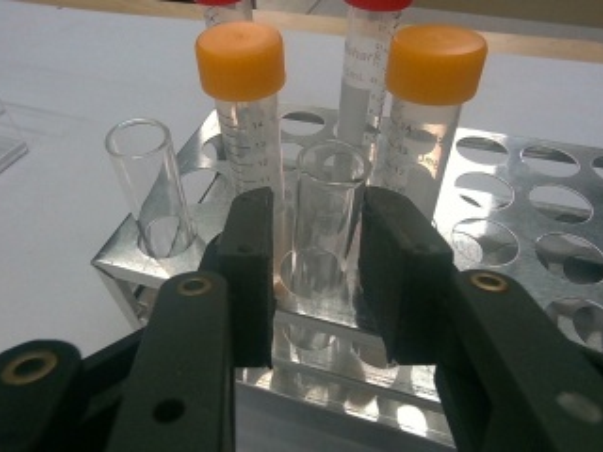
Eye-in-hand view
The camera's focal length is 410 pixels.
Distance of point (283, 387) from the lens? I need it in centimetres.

roughly 15.3 centimetres

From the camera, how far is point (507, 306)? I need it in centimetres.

roughly 6.7 centimetres

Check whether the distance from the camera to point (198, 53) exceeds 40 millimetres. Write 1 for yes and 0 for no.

1

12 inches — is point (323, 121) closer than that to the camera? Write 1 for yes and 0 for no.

1

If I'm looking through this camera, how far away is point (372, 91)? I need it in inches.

roughly 5.5 inches

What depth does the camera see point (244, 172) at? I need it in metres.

roughly 0.104 metres

